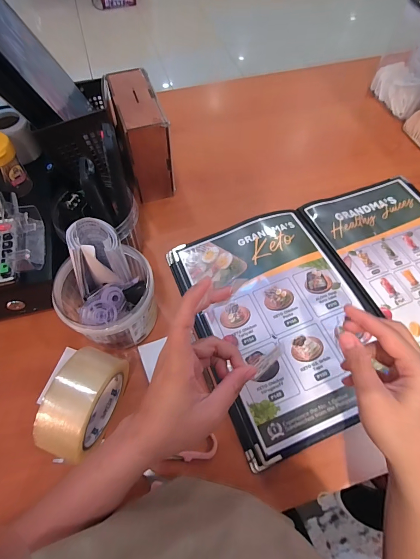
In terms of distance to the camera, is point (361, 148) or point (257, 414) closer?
point (257, 414)

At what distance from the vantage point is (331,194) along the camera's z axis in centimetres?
57.1

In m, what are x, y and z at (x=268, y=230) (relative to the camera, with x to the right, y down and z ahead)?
(0.093, -0.082, 0.503)

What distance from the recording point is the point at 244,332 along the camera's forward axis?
43.8cm

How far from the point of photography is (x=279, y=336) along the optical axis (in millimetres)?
433

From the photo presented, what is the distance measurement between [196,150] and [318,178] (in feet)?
0.781

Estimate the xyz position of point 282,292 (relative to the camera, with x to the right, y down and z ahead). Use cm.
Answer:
(10.5, 1.8, 45.7)

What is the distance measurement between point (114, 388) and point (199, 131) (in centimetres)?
49.6

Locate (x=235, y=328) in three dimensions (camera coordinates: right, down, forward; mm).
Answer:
(35, 68, 441)

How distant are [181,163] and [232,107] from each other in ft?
0.636

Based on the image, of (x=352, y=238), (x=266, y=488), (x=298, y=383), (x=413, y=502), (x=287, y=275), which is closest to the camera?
(x=413, y=502)

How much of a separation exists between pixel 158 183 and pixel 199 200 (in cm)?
8.1

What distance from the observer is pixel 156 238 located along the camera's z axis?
0.514 metres

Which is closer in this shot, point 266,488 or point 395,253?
point 266,488

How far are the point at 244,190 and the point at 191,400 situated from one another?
0.421 m

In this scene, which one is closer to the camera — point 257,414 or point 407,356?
point 407,356

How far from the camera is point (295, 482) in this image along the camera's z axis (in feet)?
1.217

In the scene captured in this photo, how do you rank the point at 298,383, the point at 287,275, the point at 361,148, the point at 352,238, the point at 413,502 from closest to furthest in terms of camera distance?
1. the point at 413,502
2. the point at 298,383
3. the point at 287,275
4. the point at 352,238
5. the point at 361,148

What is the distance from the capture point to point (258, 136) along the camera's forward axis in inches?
24.23

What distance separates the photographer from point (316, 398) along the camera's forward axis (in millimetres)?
401

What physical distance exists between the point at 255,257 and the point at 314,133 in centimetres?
35.1

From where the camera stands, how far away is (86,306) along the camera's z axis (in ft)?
1.201

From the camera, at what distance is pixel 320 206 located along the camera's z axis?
1.810ft
